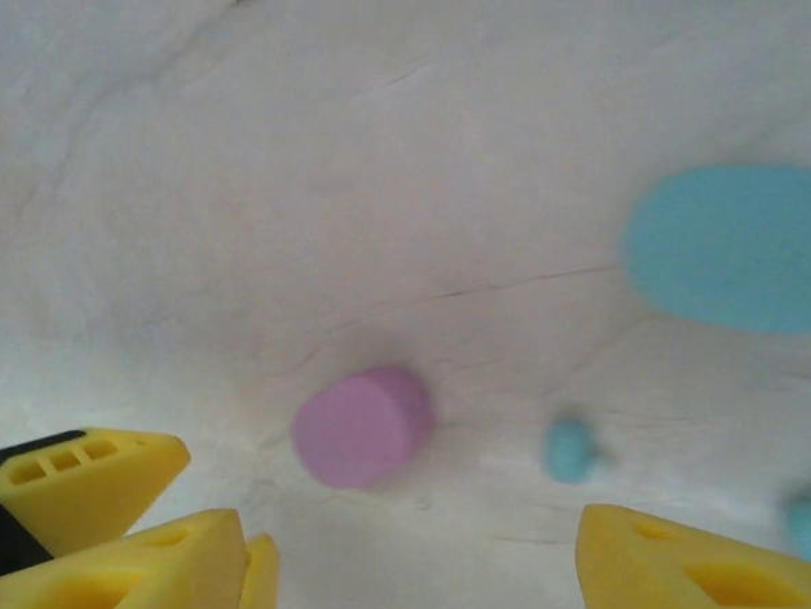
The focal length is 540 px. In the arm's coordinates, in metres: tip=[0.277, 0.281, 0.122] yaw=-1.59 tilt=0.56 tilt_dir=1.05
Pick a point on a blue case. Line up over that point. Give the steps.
Blue case: at (744, 248)
Where the gripper would land: (562, 376)
Error right in the picture ≈ 0.049 m
Error up in the picture ≈ 0.046 m
Picture right, in the arm's axes = (cos(yaw), sin(yaw)) = (cos(-1.59), sin(-1.59)) = (-0.019, -1.000)
Picture up, in the arm's axes = (-sin(yaw), cos(yaw)) = (1.000, -0.019)
Move = error right × picture right + error up × picture up = 0.049 × (-0.019, -1.000) + 0.046 × (1.000, -0.019) = (0.045, -0.050) m
Goal = tip + move = (0.277, 0.281) + (0.045, -0.050) = (0.322, 0.231) m
Length of the move = √(0.045² + (-0.050)²) = 0.067 m
Already lined up (within 0.02 m)? 0.067 ≥ 0.02, so no
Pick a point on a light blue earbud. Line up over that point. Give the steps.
Light blue earbud: at (570, 449)
Where the gripper would land: (562, 376)
Error right in the picture ≈ 0.006 m
Error up in the picture ≈ -0.022 m
Picture right, in the arm's axes = (cos(yaw), sin(yaw)) = (cos(-1.59), sin(-1.59)) = (-0.019, -1.000)
Picture up, in the arm's axes = (-sin(yaw), cos(yaw)) = (1.000, -0.019)
Move = error right × picture right + error up × picture up = 0.006 × (-0.019, -1.000) + (-0.022) × (1.000, -0.019) = (-0.022, -0.006) m
Goal = tip + move = (0.277, 0.281) + (-0.022, -0.006) = (0.255, 0.275) m
Length of the move = √((-0.022)² + (-0.006)²) = 0.023 m
Already lined up (within 0.02 m)? 0.023 ≥ 0.02, so no
